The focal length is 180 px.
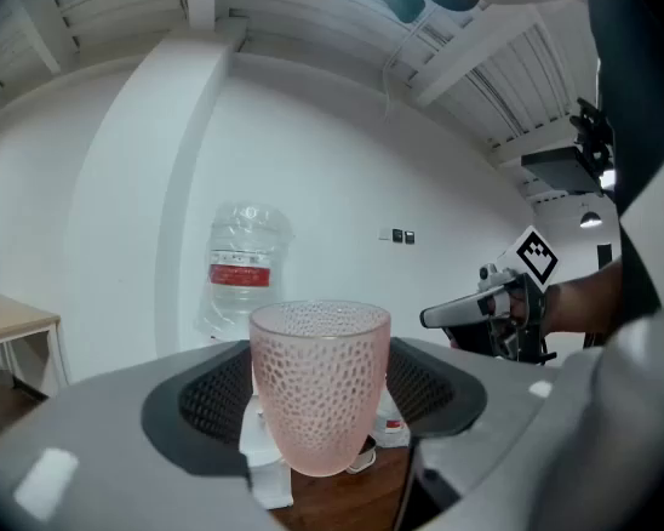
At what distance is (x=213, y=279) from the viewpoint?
499mm

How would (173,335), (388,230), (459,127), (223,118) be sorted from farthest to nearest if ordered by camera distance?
(459,127) > (388,230) > (223,118) > (173,335)

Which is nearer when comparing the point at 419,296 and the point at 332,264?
the point at 332,264

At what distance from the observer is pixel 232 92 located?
0.86 meters

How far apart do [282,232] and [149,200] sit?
0.58 m

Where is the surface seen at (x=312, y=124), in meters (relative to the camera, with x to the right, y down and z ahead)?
(-0.131, -1.045, 1.128)

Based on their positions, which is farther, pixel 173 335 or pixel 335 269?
pixel 335 269

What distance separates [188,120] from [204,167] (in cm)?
29.1

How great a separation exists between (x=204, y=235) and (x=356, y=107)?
1.64m

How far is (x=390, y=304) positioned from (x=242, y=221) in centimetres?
117.8

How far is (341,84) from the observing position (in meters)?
1.26

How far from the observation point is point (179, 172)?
62.6cm

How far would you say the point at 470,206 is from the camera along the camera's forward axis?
76.52 inches

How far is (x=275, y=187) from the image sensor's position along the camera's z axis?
3.304ft

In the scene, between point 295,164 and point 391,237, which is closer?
point 295,164

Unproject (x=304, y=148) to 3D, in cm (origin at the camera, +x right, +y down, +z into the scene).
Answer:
(-17.6, -80.0, 109.8)

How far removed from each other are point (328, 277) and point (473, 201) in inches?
86.94

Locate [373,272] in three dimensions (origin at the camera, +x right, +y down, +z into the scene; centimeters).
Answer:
(29.6, 4.8, 128.8)

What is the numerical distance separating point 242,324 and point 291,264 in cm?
53.7

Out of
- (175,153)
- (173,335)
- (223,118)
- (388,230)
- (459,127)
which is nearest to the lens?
(175,153)

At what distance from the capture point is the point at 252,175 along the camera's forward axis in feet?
3.10

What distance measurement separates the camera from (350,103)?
129.0 cm

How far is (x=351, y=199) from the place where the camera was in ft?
4.07
